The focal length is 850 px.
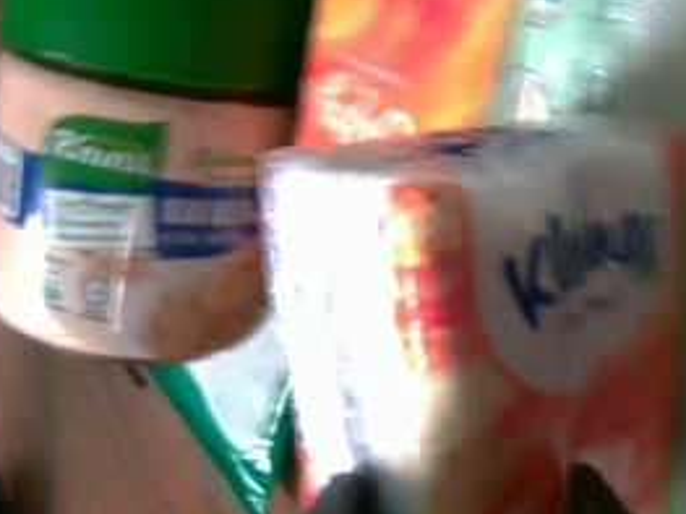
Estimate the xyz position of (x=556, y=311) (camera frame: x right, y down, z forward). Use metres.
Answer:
(0.022, 0.006, 0.085)

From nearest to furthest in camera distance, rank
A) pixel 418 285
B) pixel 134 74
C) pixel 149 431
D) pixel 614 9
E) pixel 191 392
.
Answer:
pixel 418 285 → pixel 614 9 → pixel 134 74 → pixel 191 392 → pixel 149 431

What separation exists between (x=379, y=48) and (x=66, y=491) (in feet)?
1.016

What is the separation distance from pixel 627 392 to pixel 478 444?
2.5 centimetres

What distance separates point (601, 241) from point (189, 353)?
4.79 inches

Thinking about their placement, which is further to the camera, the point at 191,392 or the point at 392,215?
the point at 191,392

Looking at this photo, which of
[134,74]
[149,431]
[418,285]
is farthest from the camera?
[149,431]

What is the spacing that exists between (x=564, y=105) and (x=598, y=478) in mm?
58

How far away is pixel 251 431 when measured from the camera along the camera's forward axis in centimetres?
22.9

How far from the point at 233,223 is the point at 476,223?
0.364 feet

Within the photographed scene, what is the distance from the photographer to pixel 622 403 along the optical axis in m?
0.095

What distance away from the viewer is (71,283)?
18.0 cm

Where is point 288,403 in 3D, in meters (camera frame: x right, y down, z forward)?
(-0.013, 0.037, 0.220)

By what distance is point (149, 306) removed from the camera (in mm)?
182

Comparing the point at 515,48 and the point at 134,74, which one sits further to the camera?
the point at 134,74

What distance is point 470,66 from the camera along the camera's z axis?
13.4 cm

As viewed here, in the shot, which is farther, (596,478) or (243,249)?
(243,249)

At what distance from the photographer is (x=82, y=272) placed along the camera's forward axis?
0.179 m

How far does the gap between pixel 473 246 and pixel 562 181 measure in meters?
0.014

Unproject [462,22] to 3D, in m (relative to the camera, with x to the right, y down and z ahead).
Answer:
(0.020, -0.038, 0.134)

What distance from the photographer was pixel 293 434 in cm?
22.7

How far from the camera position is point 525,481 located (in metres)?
0.084

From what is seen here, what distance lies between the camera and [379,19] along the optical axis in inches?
5.91
